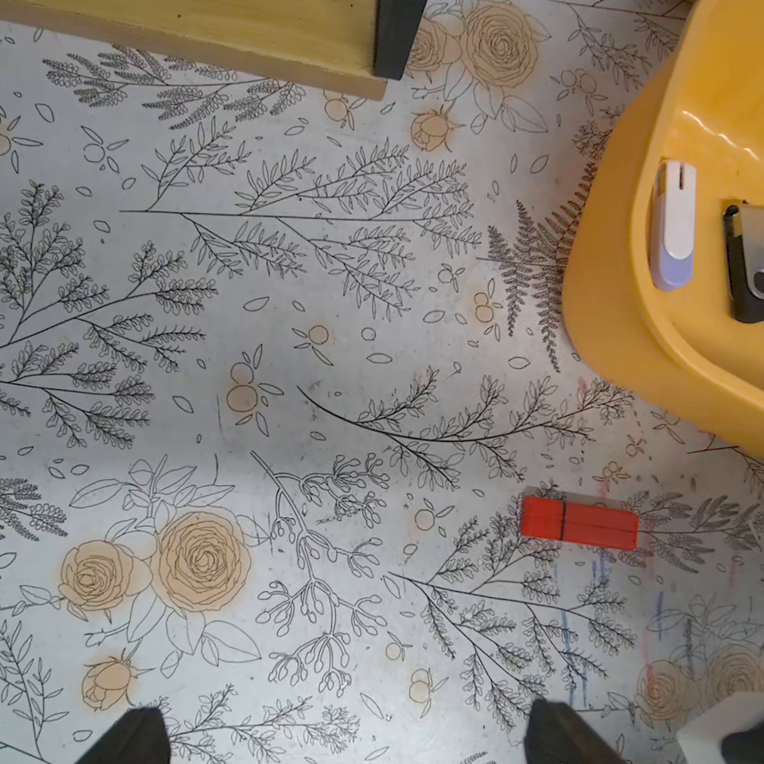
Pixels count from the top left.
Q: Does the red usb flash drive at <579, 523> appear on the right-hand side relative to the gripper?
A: Yes.
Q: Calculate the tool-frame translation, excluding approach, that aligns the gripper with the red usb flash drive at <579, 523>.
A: 10.8 centimetres to the right and 4.5 centimetres down.
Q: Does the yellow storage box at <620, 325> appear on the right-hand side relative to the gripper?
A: Yes.
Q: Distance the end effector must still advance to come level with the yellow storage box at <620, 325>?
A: 12.9 centimetres.
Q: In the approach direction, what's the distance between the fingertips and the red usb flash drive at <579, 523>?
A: 12.4 centimetres.
